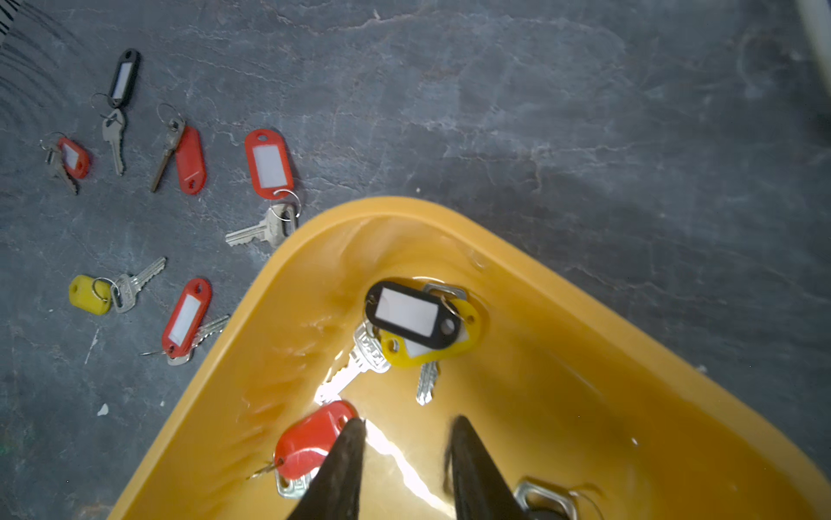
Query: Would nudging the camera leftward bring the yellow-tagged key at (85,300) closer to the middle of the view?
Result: Yes
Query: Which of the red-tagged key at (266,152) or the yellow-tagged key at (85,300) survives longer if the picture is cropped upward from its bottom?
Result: The red-tagged key
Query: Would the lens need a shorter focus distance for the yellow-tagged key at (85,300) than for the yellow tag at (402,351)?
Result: No
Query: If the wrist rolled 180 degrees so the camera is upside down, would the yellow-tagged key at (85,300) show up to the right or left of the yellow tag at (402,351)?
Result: Right
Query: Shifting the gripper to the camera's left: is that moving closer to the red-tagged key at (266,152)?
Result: Yes
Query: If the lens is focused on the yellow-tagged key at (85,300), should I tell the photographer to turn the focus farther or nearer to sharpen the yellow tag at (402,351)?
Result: Nearer
